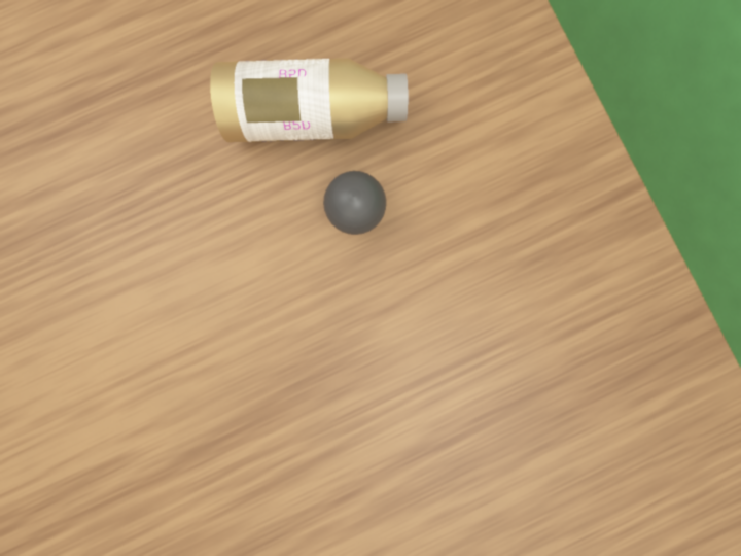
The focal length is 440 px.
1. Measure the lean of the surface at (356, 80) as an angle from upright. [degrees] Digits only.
63
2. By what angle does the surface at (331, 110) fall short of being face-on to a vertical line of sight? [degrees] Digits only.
40
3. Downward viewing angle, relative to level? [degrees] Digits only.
86
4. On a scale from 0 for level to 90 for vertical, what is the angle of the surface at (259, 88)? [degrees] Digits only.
7
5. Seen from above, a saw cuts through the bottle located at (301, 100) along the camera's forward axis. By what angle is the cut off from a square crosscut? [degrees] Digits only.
2
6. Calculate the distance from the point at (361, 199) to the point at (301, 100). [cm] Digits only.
7.2
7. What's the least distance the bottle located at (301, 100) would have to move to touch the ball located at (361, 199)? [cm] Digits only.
2.4
